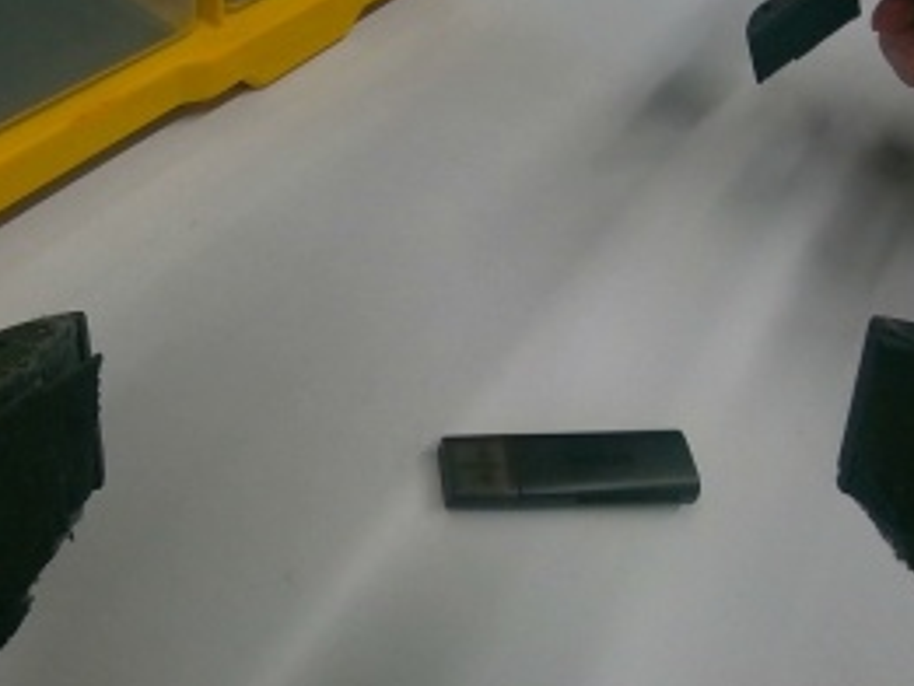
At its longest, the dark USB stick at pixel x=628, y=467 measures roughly 6 cm.
